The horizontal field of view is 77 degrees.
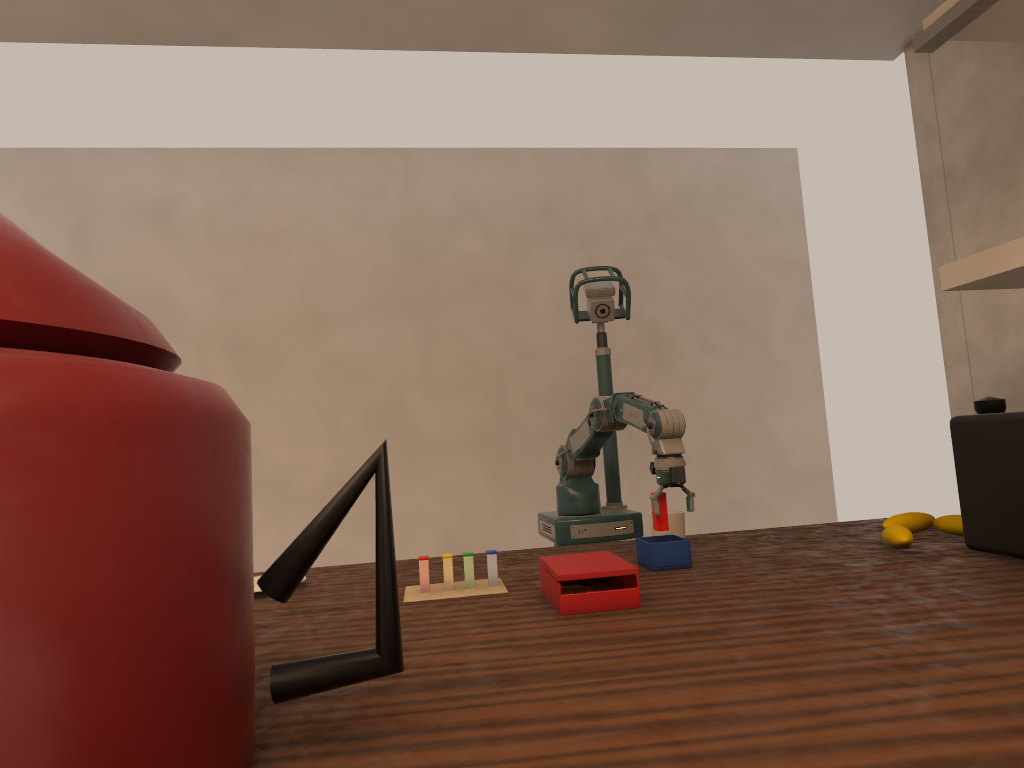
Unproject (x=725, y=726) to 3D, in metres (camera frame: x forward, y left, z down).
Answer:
(0.651, -0.217, 0.349)

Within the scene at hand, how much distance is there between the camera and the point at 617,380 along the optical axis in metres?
3.566

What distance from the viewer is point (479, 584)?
4.508 feet

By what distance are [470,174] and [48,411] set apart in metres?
3.363

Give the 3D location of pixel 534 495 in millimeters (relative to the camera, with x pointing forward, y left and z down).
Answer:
(3441, -121, 600)

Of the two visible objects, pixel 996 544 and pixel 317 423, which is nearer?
pixel 996 544

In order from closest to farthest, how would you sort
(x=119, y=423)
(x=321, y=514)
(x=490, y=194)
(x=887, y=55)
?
(x=119, y=423) → (x=321, y=514) → (x=887, y=55) → (x=490, y=194)

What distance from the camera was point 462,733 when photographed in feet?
2.208

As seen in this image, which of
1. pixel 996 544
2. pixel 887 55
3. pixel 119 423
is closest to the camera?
pixel 119 423

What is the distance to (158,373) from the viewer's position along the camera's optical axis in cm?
54.5

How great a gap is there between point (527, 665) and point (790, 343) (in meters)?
3.336

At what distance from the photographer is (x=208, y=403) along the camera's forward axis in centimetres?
58.9

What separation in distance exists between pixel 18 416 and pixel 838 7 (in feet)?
9.938

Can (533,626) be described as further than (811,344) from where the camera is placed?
No

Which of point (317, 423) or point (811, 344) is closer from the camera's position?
point (317, 423)

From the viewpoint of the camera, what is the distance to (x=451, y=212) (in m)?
3.539

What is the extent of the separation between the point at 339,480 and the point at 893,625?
2793 mm

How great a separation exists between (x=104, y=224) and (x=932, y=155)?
3.910 meters

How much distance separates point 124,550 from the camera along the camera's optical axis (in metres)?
0.469

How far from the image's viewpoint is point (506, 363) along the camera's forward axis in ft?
11.462

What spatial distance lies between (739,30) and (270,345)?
2623mm

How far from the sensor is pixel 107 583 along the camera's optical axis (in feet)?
1.492

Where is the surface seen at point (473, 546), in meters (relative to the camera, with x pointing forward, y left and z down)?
(3.371, 0.203, 0.857)
